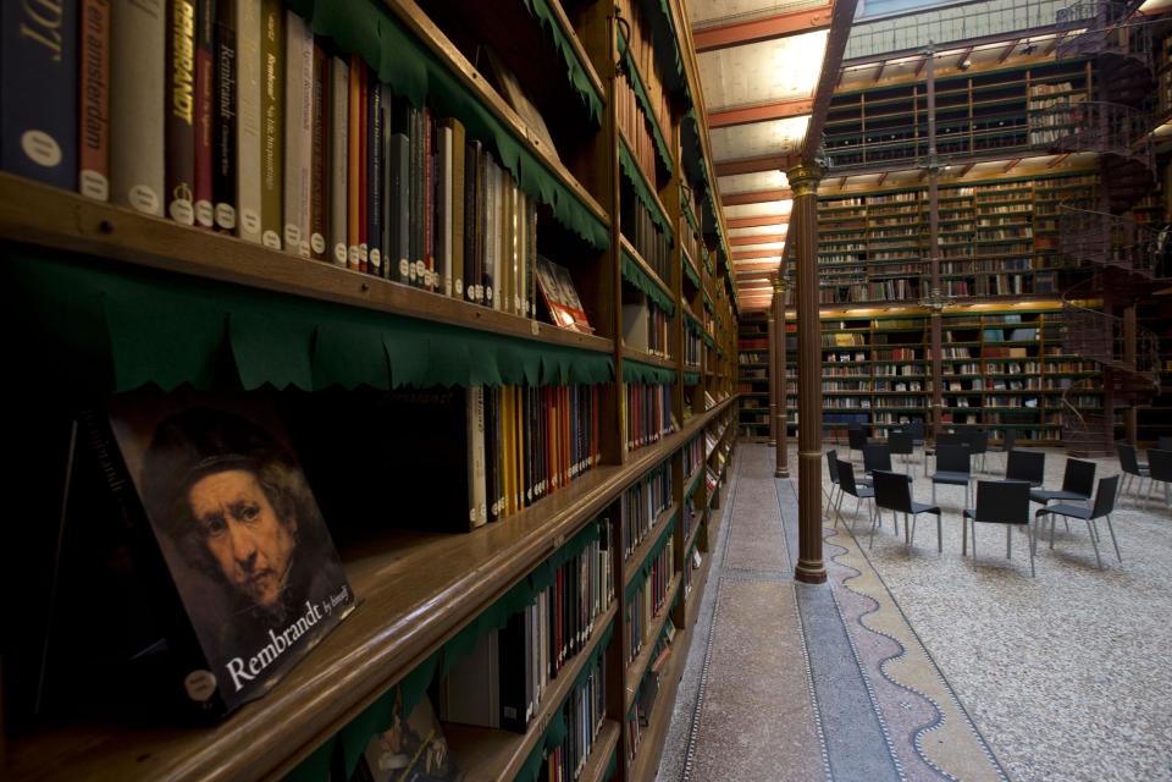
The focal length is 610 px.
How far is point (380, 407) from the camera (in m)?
1.081
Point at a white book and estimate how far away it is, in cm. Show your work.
Position in the image: (298, 131)
Edges: (298, 16), (298, 253)
Span in the image = 253 − 16 = 237 px
Actual span ≈ 26.8 cm
Distance = focal length × actual span ÷ span in the image = 610 × 26.8 ÷ 237 = 69.0 cm
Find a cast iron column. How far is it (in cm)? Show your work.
Position in the image: (808, 375)
Edges: (805, 163), (808, 581)
Span in the image = √((808 − 805)² + (581 − 163)²) = 418 px
Actual span ≈ 255.2 cm
Distance = focal length × actual span ÷ span in the image = 610 × 255.2 ÷ 418 = 372.4 cm
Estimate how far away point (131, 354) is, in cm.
54.1
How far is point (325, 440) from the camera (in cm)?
110.0
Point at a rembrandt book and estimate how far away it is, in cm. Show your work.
Position in the image: (221, 539)
Edges: (162, 395), (277, 678)
Span in the image = √((277 − 162)² + (678 − 395)²) = 305 px
Actual span ≈ 30.9 cm
Distance = focal length × actual span ÷ span in the image = 610 × 30.9 ÷ 305 = 61.8 cm
